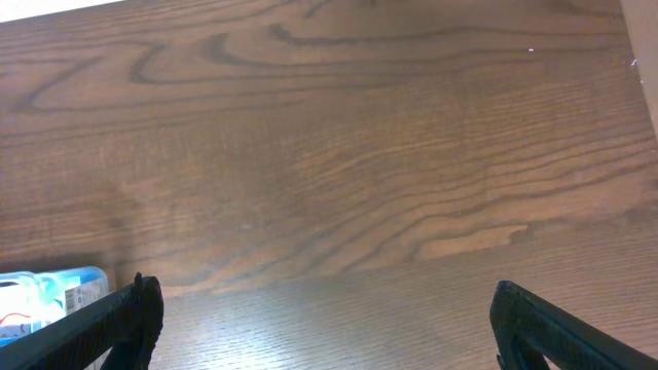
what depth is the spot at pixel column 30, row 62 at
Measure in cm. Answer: ~38.9 cm
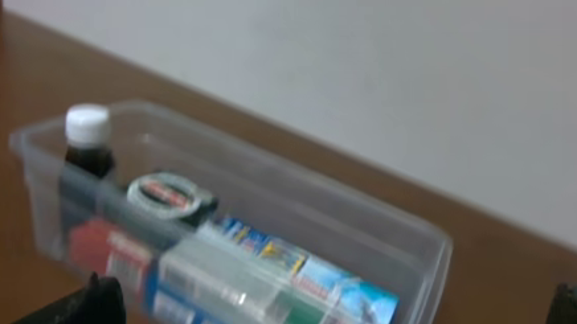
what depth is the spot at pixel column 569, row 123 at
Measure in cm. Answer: ~49.4 cm
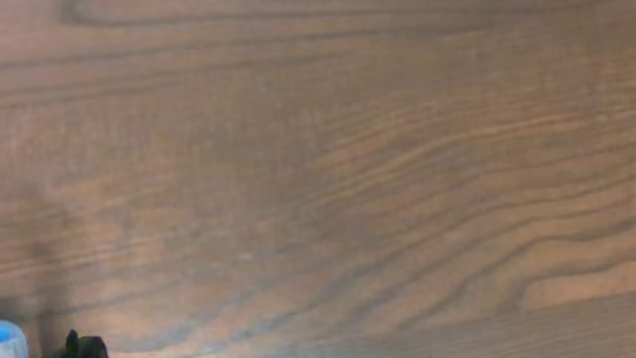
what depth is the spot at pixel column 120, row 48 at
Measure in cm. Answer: ~39.7 cm
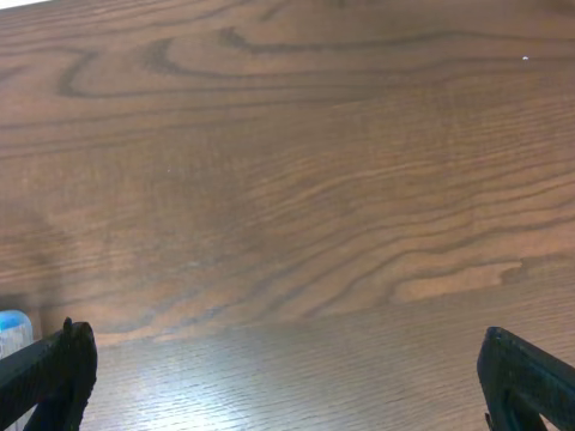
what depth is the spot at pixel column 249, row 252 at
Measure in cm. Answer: ~36.0 cm
